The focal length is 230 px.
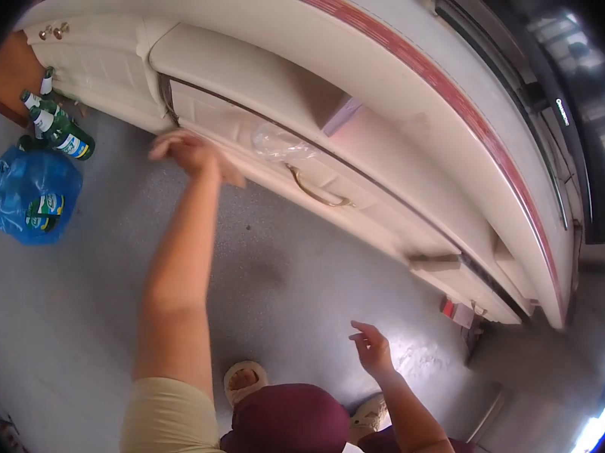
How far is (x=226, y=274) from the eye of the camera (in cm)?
49.8

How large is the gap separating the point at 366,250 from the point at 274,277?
0.250 m

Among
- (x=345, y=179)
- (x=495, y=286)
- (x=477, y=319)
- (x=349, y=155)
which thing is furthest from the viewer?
(x=477, y=319)

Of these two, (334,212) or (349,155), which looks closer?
(349,155)

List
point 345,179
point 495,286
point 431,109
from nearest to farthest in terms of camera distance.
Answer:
1. point 431,109
2. point 345,179
3. point 495,286

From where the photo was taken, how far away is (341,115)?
205mm

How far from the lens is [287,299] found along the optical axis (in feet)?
1.753

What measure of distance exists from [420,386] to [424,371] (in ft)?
0.259

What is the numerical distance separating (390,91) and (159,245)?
0.959 feet

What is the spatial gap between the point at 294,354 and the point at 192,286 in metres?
0.393

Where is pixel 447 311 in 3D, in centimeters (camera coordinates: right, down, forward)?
(51.6, 29.4, 67.0)

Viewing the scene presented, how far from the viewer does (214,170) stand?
351 mm

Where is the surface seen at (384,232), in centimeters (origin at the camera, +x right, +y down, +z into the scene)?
(15.7, 1.0, 42.9)

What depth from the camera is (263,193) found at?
1.725 ft

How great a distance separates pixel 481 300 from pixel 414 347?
30.2cm

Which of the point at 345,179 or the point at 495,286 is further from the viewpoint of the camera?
the point at 495,286

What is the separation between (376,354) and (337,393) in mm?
319

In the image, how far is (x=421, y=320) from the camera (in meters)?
0.660

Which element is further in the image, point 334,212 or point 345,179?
point 334,212

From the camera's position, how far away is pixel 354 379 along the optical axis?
0.566 m

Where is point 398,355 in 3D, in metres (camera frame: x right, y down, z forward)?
(0.315, 0.416, 0.629)

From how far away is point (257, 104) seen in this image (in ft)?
0.762

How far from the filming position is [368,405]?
632mm
